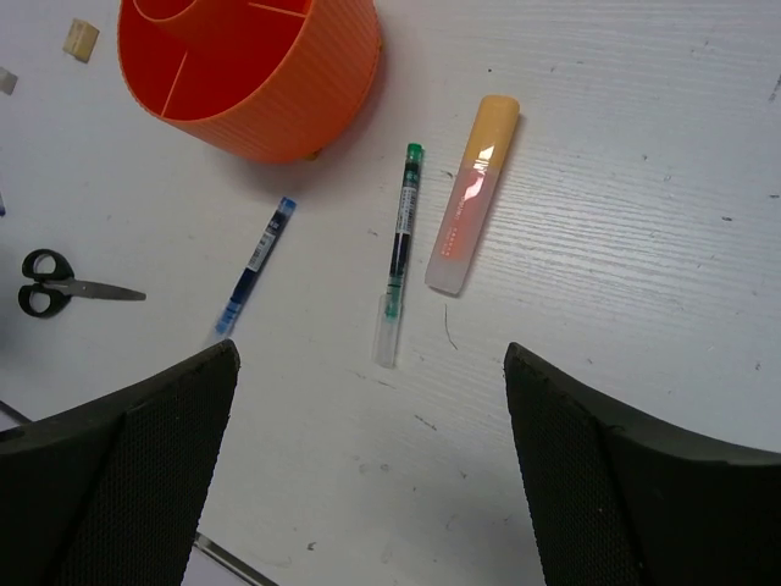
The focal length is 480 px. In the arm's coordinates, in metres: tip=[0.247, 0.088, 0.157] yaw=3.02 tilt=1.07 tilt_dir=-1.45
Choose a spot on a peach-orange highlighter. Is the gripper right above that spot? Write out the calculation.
Peach-orange highlighter: at (492, 131)
Where the gripper would land: (479, 358)
Offset right in the image ≈ 0.015 m
Offset up in the image ≈ 0.130 m
Image right, in the arm's axes = (cos(yaw), sin(yaw)) = (cos(3.02), sin(3.02)) = (-0.993, 0.121)
Image up, in the arm's axes = (-sin(yaw), cos(yaw)) = (-0.121, -0.993)
Move = offset right · image right + offset up · image up = 0.015 · (-0.993, 0.121) + 0.130 · (-0.121, -0.993) = (-0.031, -0.127) m
Goal = tip + move = (0.247, 0.088) + (-0.031, -0.127) = (0.216, -0.039) m
Length of the move = √((-0.031)² + (-0.127)²) = 0.131 m
Lined up (within 0.02 m)? 0.131 ≥ 0.02, so no
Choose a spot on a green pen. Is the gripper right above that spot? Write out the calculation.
Green pen: at (386, 338)
Where the gripper would land: (479, 358)
Offset right in the image ≈ -0.059 m
Offset up in the image ≈ 0.012 m
Image right, in the arm's axes = (cos(yaw), sin(yaw)) = (cos(3.02), sin(3.02)) = (-0.993, 0.121)
Image up, in the arm's axes = (-sin(yaw), cos(yaw)) = (-0.121, -0.993)
Move = offset right · image right + offset up · image up = -0.059 · (-0.993, 0.121) + 0.012 · (-0.121, -0.993) = (0.057, -0.019) m
Goal = tip + move = (0.247, 0.088) + (0.057, -0.019) = (0.304, 0.069) m
Length of the move = √(0.057² + (-0.019)²) = 0.060 m
Lined up (within 0.02 m)? 0.060 ≥ 0.02, so no
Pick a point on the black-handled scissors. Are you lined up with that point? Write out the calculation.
Black-handled scissors: at (57, 283)
Where the gripper would land: (479, 358)
Offset right in the image ≈ -0.387 m
Offset up in the image ≈ 0.066 m
Image right, in the arm's axes = (cos(yaw), sin(yaw)) = (cos(3.02), sin(3.02)) = (-0.993, 0.121)
Image up, in the arm's axes = (-sin(yaw), cos(yaw)) = (-0.121, -0.993)
Move = offset right · image right + offset up · image up = -0.387 · (-0.993, 0.121) + 0.066 · (-0.121, -0.993) = (0.376, -0.112) m
Goal = tip + move = (0.247, 0.088) + (0.376, -0.112) = (0.623, -0.024) m
Length of the move = √(0.376² + (-0.112)²) = 0.392 m
Lined up (within 0.02 m)? 0.392 ≥ 0.02, so no
